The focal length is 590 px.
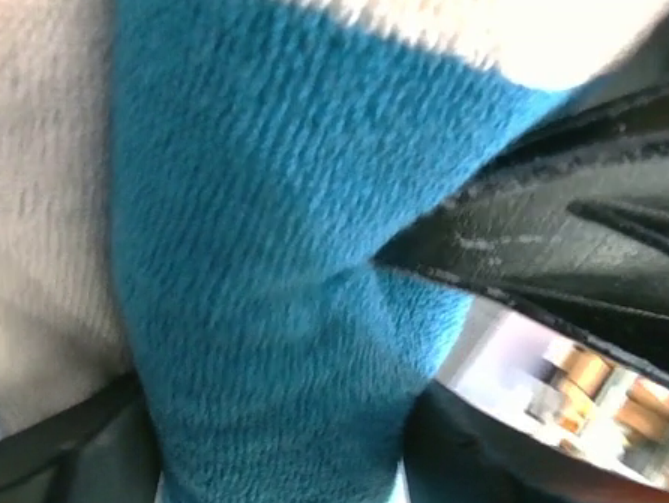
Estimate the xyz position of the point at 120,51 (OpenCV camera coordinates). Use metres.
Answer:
(-0.029, -0.027, 0.078)

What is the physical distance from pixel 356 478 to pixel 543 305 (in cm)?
4.8

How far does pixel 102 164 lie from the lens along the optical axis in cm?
9.0

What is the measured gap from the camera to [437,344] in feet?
0.367

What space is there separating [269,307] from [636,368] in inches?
2.40

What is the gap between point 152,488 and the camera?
13.0cm

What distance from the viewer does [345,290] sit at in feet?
0.301

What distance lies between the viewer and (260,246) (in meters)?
0.081

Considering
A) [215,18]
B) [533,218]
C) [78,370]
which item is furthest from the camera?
[78,370]

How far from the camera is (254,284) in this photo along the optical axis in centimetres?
8.4

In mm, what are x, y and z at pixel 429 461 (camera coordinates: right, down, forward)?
(19, 42, 115)

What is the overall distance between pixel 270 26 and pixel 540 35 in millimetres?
30

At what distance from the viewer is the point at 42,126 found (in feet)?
0.278

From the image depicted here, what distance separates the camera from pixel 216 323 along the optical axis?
8.7 centimetres

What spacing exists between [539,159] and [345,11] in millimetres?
33

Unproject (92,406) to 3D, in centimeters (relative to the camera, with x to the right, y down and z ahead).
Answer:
(-4.3, 2.7, 9.9)

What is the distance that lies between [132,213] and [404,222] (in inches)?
1.56

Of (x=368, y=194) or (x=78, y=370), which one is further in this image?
(x=78, y=370)

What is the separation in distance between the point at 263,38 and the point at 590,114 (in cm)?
4.4

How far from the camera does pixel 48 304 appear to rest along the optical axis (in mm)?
100

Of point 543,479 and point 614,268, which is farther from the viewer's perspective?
point 614,268

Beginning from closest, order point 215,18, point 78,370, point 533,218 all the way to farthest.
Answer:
1. point 215,18
2. point 533,218
3. point 78,370
